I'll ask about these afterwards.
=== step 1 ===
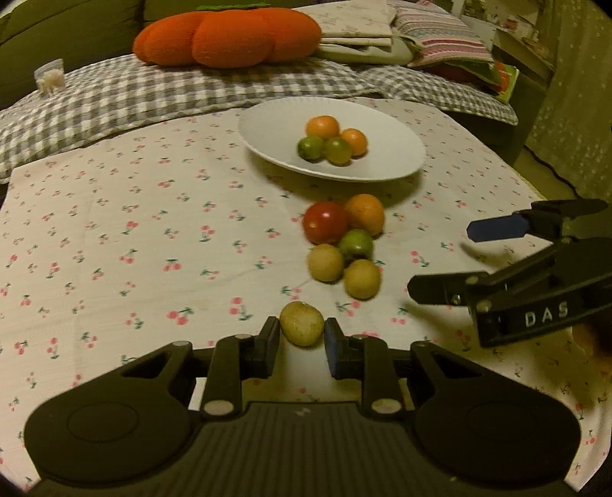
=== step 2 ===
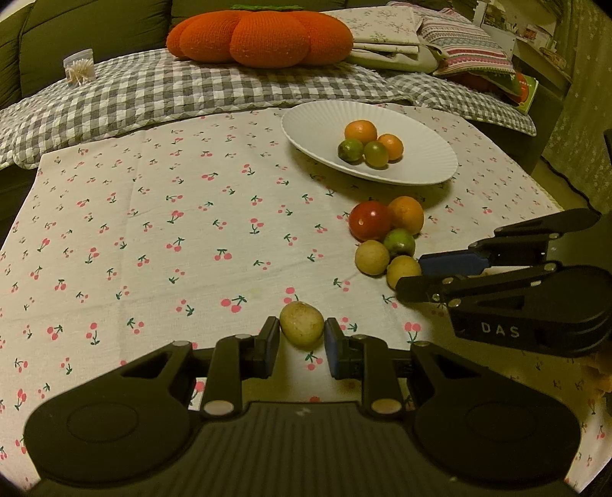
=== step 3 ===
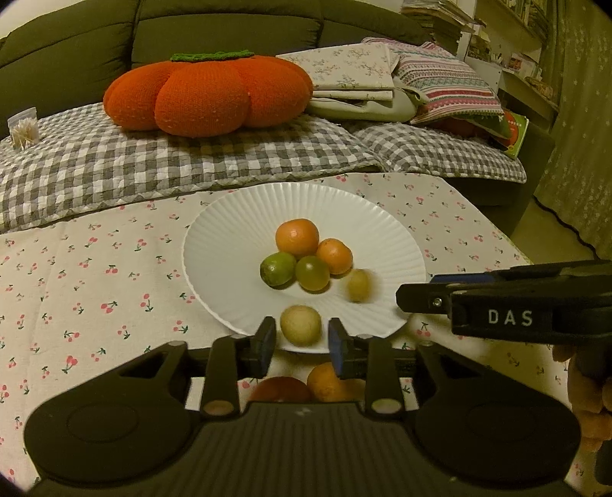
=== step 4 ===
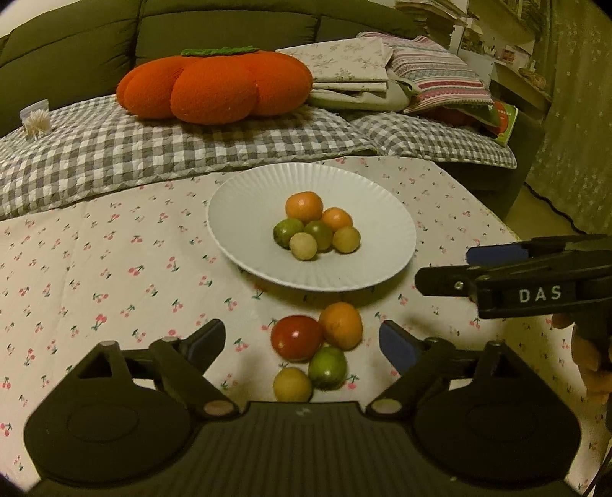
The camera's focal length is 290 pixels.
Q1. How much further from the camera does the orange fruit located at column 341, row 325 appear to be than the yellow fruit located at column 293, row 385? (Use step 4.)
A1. The front-to-back separation from the yellow fruit located at column 293, row 385 back to the orange fruit located at column 341, row 325 is 0.030 m.

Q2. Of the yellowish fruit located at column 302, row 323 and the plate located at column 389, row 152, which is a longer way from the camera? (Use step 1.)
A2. Seen from the camera, of the yellowish fruit located at column 302, row 323 and the plate located at column 389, row 152 the further one is the plate.

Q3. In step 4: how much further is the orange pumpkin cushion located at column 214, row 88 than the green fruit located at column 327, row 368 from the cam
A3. The depth of the orange pumpkin cushion located at column 214, row 88 exceeds that of the green fruit located at column 327, row 368 by 0.151 m.

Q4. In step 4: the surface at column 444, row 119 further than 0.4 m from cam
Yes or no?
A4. yes

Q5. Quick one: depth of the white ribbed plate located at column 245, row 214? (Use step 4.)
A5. Relative to the camera, the white ribbed plate located at column 245, row 214 sits at a depth of 0.292 m.

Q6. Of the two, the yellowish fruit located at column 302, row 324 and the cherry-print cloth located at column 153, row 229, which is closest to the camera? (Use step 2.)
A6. Of the cherry-print cloth located at column 153, row 229 and the yellowish fruit located at column 302, row 324, the one nearer the lens is the yellowish fruit.

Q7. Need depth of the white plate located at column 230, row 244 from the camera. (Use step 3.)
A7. Relative to the camera, the white plate located at column 230, row 244 sits at a depth of 0.257 m.

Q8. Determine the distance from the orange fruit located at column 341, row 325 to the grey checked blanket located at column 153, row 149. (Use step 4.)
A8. From the orange fruit located at column 341, row 325 to the grey checked blanket located at column 153, row 149 it is 0.345 m.

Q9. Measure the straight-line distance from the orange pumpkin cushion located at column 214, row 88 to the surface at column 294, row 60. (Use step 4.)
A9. Taking depth into account, the orange pumpkin cushion located at column 214, row 88 and the surface at column 294, row 60 are 0.204 m apart.

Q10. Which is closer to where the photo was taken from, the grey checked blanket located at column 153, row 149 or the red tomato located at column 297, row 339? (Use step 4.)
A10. The nearer to the camera, of the grey checked blanket located at column 153, row 149 and the red tomato located at column 297, row 339, is the red tomato.

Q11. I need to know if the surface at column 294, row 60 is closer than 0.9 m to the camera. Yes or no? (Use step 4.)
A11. yes

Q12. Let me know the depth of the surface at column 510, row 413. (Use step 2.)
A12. The camera is separated from the surface at column 510, row 413 by 0.047 m.

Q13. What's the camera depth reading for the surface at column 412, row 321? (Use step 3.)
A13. The z-distance from the camera to the surface at column 412, row 321 is 0.238 m.

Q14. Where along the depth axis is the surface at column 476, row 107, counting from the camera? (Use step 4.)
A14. From where the picture was taken, the surface at column 476, row 107 is about 0.606 m away.

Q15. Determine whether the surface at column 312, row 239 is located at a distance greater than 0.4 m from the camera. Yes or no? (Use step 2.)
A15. no

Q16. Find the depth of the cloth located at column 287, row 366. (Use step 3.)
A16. The cloth located at column 287, row 366 appears at a camera distance of 0.199 m.

